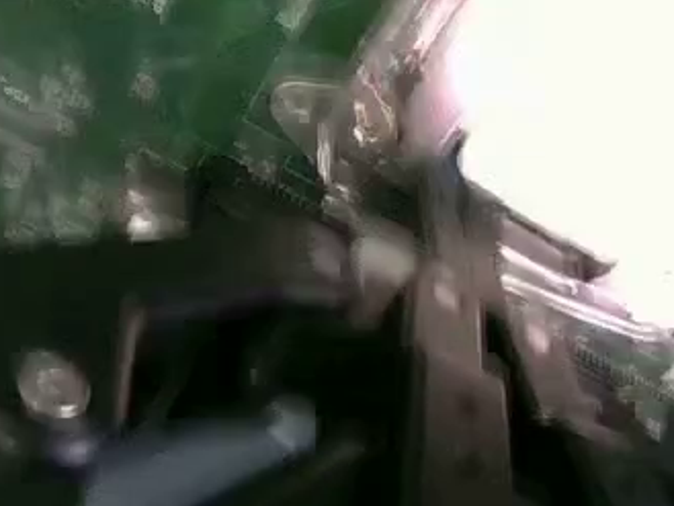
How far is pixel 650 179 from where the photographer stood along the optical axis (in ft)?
0.480

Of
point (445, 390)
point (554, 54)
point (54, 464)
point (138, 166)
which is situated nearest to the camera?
point (54, 464)

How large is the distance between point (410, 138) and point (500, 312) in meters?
0.043

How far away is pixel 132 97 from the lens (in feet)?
0.496

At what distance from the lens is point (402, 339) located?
10.2 cm

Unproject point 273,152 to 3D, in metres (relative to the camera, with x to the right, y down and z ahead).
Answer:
(-0.012, -0.019, 0.155)

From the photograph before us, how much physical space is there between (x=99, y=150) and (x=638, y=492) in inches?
4.51

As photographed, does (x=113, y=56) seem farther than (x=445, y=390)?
Yes

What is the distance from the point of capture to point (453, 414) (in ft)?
0.285

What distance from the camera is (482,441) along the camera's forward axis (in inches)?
3.35

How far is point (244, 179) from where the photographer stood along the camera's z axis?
0.155 metres

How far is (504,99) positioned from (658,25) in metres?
0.027

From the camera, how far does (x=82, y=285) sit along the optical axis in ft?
0.283

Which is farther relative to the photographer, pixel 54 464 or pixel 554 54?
pixel 554 54

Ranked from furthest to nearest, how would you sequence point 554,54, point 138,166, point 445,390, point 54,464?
point 138,166 > point 554,54 > point 445,390 > point 54,464

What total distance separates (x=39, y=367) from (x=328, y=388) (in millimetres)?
42

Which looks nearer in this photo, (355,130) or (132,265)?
(132,265)

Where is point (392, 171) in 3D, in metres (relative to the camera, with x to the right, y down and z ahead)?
(0.010, -0.015, 0.150)

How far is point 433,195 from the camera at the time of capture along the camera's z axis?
14.0cm

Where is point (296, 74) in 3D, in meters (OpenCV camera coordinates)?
(-0.007, -0.032, 0.147)

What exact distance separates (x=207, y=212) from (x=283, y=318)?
0.141ft

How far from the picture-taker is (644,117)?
0.140 meters

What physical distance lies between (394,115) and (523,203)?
0.029 meters
